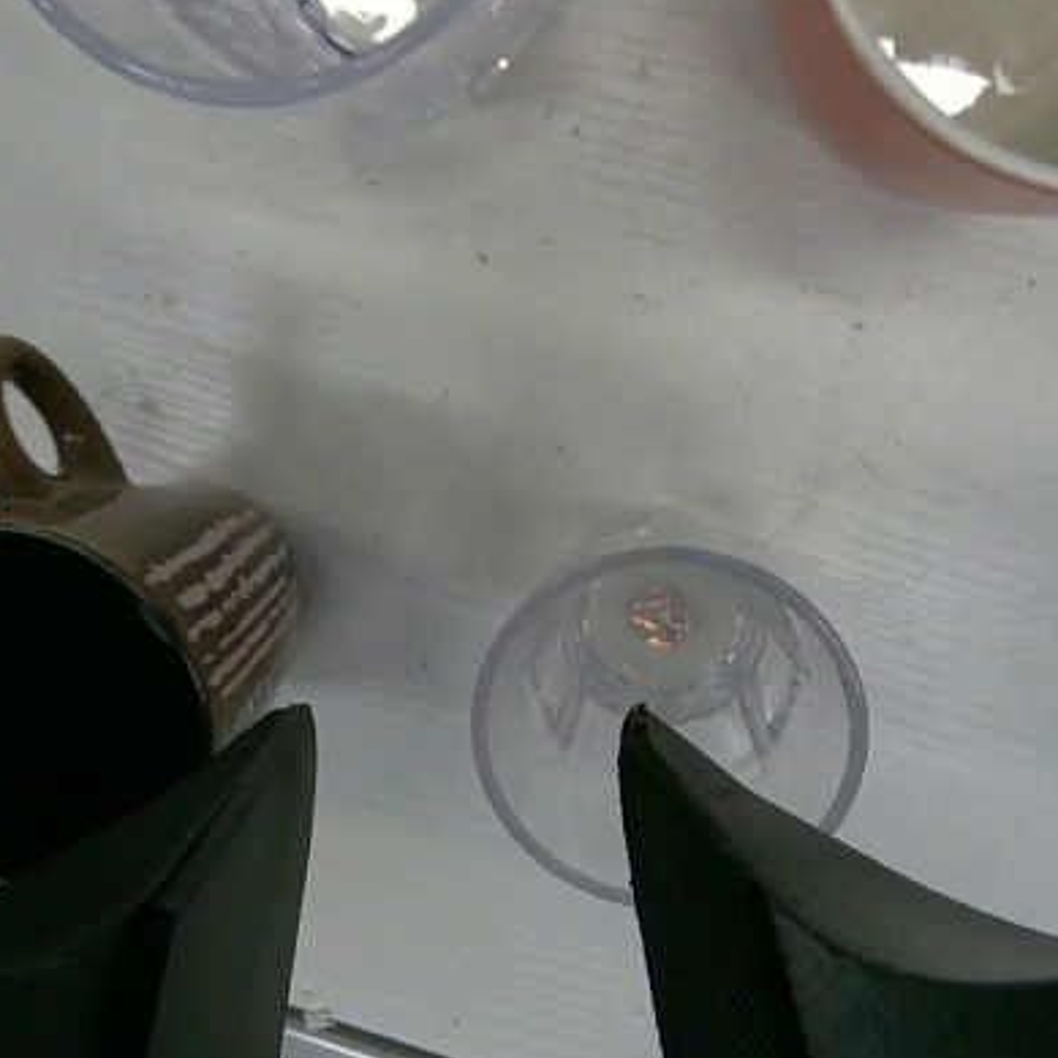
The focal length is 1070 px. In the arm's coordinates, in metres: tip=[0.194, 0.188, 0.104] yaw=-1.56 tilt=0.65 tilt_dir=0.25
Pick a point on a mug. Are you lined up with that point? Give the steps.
Mug: pixel (1032, 58)
Going straight down, the gripper lands at: (539, 549)
Gap right in the image ≈ 0.091 m
Gap up in the image ≈ 0.098 m
Image right, in the arm's axes = (cos(yaw), sin(yaw)) = (cos(-1.56), sin(-1.56)) = (0.011, -1.000)
Image up, in the arm's axes = (-sin(yaw), cos(yaw)) = (1.000, 0.011)
Move = gap right · image right + gap up · image up = 0.091 · (0.011, -1.000) + 0.098 · (1.000, 0.011) = (0.099, -0.090) m
Goal = tip + move = (0.194, 0.188) + (0.099, -0.090) = (0.293, 0.098) m
Length of the move = √(0.099² + (-0.090)²) = 0.134 m
Lined up (within 0.02 m)? 0.134 ≥ 0.02, so no
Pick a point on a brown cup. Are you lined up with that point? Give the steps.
Brown cup: pixel (53, 656)
Going straight down, the gripper lands at: (539, 549)
Gap right in the image ≈ -0.087 m
Gap up in the image ≈ -0.012 m
Image right, in the arm's axes = (cos(yaw), sin(yaw)) = (cos(-1.56), sin(-1.56)) = (0.011, -1.000)
Image up, in the arm's axes = (-sin(yaw), cos(yaw)) = (1.000, 0.011)
Move = gap right · image right + gap up · image up = -0.087 · (0.011, -1.000) + (-0.012) · (1.000, 0.011) = (-0.013, 0.087) m
Goal = tip + move = (0.194, 0.188) + (-0.013, 0.087) = (0.181, 0.275) m
Length of the move = √((-0.013)² + 0.087²) = 0.088 m
Lined up (within 0.02 m)? 0.088 ≥ 0.02, so no
